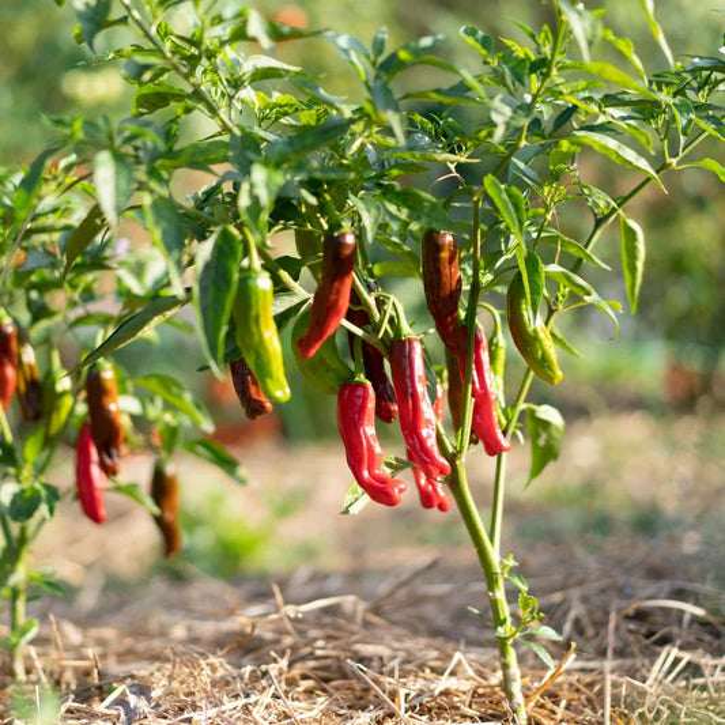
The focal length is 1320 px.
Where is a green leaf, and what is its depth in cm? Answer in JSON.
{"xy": [216, 291], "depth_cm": 75.2}
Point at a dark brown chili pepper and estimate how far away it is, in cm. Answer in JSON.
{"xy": [331, 291], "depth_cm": 81.6}
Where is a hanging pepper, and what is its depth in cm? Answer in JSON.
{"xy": [415, 406], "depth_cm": 88.4}
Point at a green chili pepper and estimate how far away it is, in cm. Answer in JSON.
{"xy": [260, 332], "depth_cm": 80.8}
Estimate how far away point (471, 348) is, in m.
0.883
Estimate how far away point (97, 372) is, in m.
1.050
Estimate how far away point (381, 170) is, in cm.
85.8
